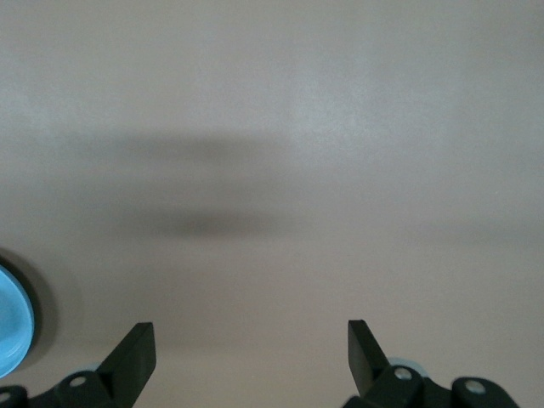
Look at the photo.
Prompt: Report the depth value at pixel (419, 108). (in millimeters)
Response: 401

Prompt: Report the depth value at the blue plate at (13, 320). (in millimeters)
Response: 446

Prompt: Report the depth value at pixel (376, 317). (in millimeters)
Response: 461

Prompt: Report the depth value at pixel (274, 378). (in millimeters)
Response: 482

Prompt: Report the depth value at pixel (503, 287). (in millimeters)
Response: 453

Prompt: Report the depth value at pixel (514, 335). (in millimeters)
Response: 470

